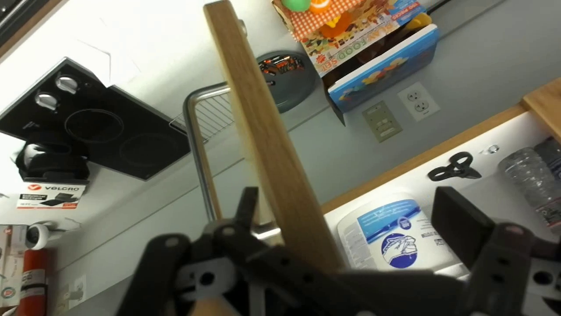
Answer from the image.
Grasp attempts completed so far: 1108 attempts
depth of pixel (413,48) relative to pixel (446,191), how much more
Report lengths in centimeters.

63.7 cm

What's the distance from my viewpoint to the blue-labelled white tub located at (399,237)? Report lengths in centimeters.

53.1 cm

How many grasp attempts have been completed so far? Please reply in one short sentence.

A total of 1108 attempts have been completed so far.

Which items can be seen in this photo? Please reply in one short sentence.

The view includes scissors, a white tub with a blue label, a wooden bar, a Velcro box and a wall outlet.

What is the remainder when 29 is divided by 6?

The remainder is 5.

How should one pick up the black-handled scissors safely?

By the handles, with the blades closed.

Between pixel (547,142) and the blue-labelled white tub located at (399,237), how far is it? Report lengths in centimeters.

31.4 cm

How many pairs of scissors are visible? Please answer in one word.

One

